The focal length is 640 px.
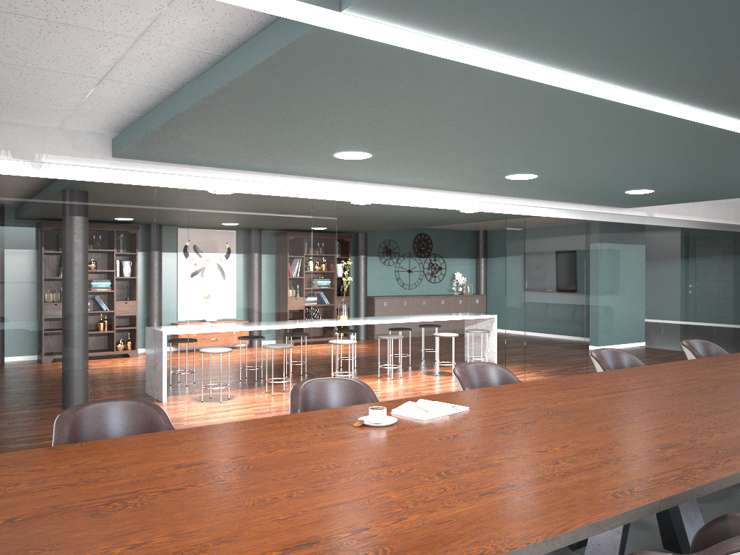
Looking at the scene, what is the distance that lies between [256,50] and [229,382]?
3045mm

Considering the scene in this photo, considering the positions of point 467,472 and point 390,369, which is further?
point 390,369

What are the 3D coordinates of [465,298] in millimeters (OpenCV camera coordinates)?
(2011, 451, 13563)

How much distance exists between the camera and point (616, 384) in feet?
10.7

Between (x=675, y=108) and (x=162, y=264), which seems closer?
(x=675, y=108)

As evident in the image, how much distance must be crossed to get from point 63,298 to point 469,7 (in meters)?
3.42

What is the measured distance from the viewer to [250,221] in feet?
16.2

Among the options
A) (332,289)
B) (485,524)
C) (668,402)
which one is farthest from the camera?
(332,289)

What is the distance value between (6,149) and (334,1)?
2.97m

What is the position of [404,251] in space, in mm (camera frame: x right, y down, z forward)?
(704, -526, 13151)

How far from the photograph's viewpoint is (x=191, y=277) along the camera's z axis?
4.69m

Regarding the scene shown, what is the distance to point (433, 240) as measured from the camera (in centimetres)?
1358

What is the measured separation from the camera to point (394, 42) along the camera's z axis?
2.09m

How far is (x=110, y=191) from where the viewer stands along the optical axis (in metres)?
4.36

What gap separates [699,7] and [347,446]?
5.53ft

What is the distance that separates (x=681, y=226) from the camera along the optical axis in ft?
27.4

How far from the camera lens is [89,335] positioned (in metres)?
4.30

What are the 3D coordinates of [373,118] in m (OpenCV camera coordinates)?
(0.02, -0.79, 3.18)

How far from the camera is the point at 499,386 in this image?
10.4 feet

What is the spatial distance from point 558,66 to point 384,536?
5.91 feet

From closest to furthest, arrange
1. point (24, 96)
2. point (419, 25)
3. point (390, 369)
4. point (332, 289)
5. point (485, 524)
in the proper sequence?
point (485, 524) → point (419, 25) → point (24, 96) → point (332, 289) → point (390, 369)

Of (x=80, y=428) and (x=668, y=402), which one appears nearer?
(x=80, y=428)

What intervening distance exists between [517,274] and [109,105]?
4.38m
